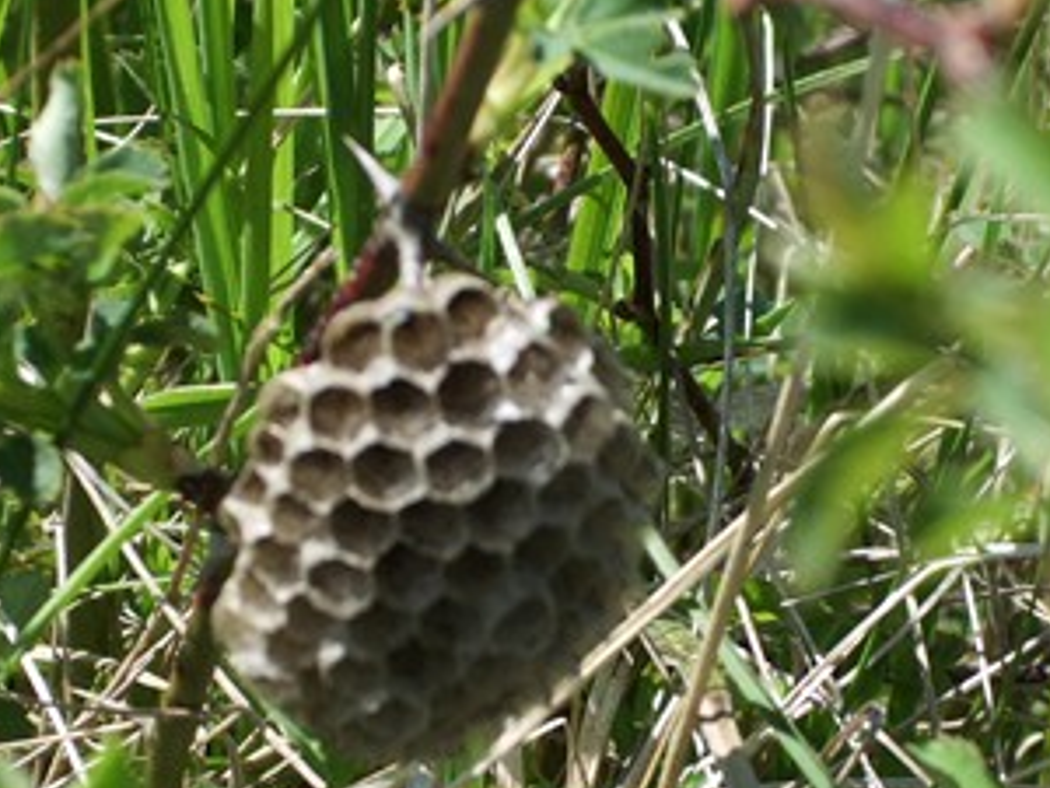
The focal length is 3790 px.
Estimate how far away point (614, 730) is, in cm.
35.9
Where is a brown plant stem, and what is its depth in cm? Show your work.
Pixel: (645, 257)
Edges: (575, 68), (740, 488)
Span in the image = √((740 − 575)² + (488 − 68)²) = 451 px
True span ≈ 4.2 cm
Depth = focal length × true span ÷ span in the image = 3790 × 4.2 ÷ 451 = 35.3 cm
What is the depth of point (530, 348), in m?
0.26
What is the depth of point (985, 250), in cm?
34.5
